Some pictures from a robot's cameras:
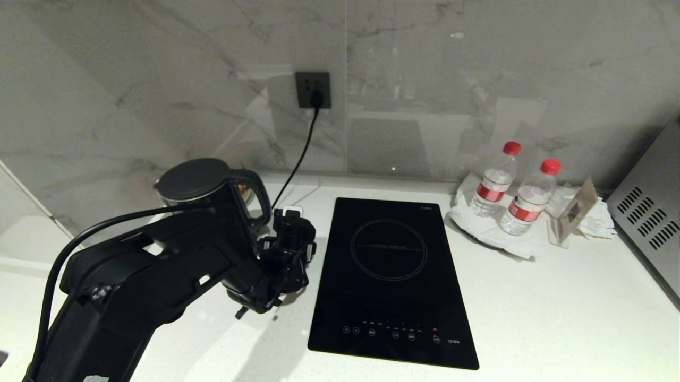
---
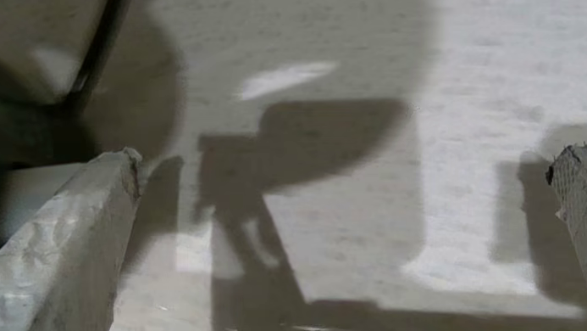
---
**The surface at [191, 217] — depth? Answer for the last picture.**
18.9 centimeters.

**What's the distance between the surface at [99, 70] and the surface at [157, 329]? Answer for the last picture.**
10.6 centimeters.

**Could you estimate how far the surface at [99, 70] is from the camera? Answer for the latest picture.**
22.1 centimeters.

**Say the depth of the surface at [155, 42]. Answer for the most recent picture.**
22.0 centimeters.

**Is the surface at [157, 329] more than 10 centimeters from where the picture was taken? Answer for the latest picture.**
Yes.

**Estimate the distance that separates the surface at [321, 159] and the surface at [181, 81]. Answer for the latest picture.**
6.4 centimeters.

